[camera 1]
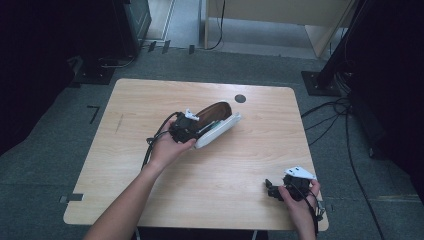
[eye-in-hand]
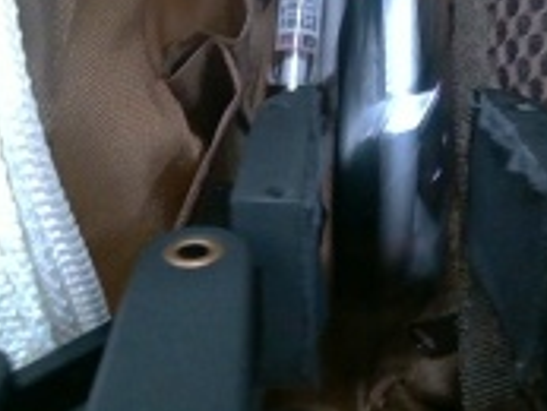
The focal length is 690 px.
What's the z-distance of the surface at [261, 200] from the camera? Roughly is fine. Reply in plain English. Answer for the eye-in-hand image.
The surface at [261, 200] sits about 0.08 m away.

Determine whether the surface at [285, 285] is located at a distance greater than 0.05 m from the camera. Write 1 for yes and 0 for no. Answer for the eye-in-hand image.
1

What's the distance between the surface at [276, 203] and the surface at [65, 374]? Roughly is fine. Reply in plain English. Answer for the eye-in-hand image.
Straight line: 0.03 m.

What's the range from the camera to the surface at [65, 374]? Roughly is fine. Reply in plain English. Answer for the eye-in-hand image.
The depth is 0.07 m.

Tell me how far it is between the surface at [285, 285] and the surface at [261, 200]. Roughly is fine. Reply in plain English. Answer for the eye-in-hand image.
Somewhere around 0.01 m.

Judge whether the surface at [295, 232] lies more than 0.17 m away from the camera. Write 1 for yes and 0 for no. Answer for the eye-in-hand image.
0

